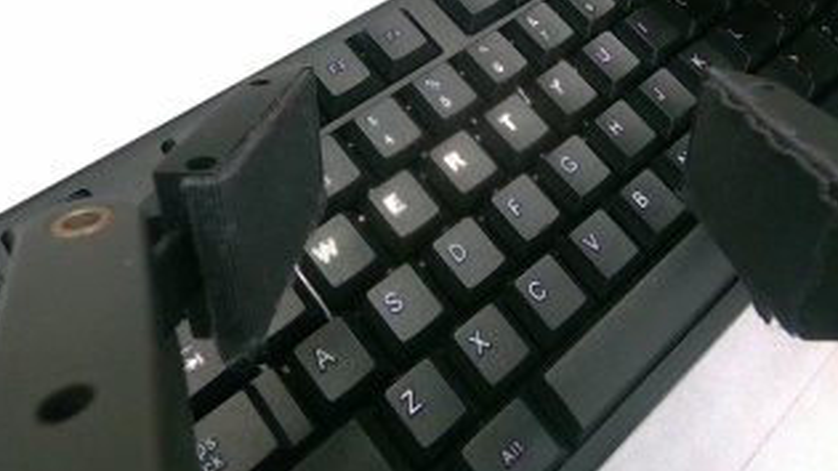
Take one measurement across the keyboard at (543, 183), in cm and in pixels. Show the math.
Actual size ≈ 12.8 cm
Edges: (359, 16), (714, 338)
Apparent size = √((714 - 359)² + (338 - 16)²) = 479 px
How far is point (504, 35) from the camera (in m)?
0.171
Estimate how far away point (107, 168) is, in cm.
13.6
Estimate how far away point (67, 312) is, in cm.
5.9
